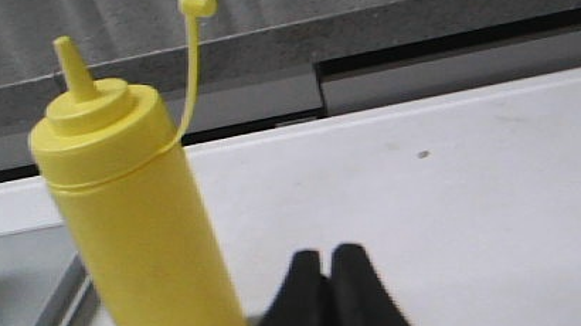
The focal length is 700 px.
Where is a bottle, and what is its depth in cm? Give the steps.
Position in the image: (109, 155)
Endpoints: (77, 243), (196, 187)
Size in pixels = sqrt((196 - 77)^2 + (243 - 187)^2) = 132 px
Physical size ≈ 6.0 cm
Distance from the camera = focal length * physical size / size in pixels = 700 * 6.0 / 132 = 31.8 cm
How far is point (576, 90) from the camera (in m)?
0.565
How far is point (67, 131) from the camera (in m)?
0.313
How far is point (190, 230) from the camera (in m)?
0.343
